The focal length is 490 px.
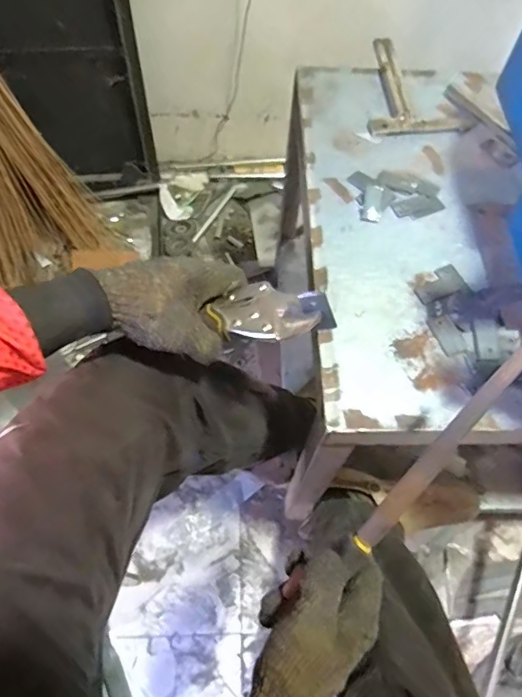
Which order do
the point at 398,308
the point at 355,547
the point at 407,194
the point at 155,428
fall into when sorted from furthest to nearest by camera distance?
1. the point at 407,194
2. the point at 398,308
3. the point at 155,428
4. the point at 355,547

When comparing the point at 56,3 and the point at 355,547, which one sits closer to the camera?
the point at 355,547

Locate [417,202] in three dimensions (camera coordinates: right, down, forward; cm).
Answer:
(20.3, -18.9, 63.6)

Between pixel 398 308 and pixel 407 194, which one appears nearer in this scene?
pixel 398 308

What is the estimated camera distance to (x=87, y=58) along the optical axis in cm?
101.9

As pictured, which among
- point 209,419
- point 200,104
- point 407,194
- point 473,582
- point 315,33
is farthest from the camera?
point 200,104

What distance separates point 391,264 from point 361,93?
31.0cm

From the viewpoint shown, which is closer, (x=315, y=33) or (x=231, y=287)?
(x=231, y=287)

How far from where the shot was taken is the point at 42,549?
389 millimetres

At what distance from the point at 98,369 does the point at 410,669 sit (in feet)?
1.412

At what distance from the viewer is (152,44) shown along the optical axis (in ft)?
3.682

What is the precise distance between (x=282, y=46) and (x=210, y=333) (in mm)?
950

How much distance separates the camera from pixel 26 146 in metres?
1.016

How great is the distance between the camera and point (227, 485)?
958 mm

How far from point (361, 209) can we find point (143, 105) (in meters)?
0.748

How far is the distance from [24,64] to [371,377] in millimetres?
966

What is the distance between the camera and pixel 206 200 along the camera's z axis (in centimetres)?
129.4

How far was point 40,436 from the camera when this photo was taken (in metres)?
0.402

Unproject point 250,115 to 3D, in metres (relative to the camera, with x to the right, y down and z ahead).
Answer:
(-0.026, -0.592, 1.247)

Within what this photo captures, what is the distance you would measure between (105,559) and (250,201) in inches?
41.25

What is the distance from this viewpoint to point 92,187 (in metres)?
1.242

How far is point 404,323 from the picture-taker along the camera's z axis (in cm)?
55.5

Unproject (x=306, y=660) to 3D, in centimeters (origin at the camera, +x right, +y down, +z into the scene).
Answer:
(3.2, 21.7, 34.2)
